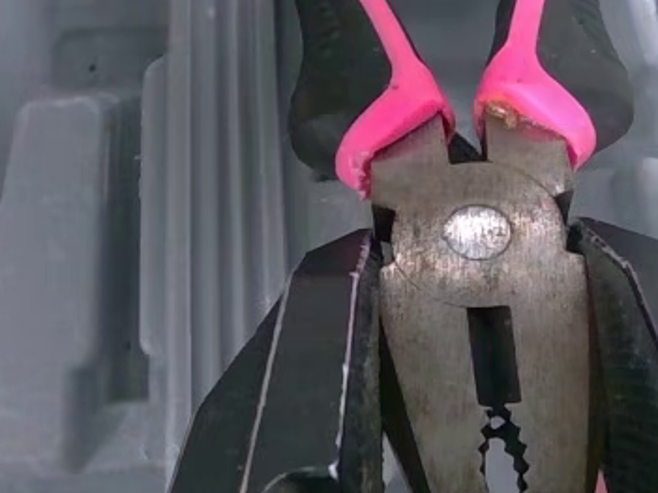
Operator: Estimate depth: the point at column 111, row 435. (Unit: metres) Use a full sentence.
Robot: The point at column 111, row 435 lies at roughly 0.136 metres from the camera.
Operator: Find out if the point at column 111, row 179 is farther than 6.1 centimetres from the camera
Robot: Yes.
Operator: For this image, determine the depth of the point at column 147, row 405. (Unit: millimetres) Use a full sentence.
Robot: Relative to the camera, the point at column 147, row 405 sits at a depth of 135 millimetres.
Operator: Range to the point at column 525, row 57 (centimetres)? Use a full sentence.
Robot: The point at column 525, row 57 is at a depth of 9.8 centimetres.
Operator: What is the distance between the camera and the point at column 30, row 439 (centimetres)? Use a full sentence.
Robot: The point at column 30, row 439 sits 12.9 centimetres from the camera.
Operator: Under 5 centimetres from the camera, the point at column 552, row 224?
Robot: No.
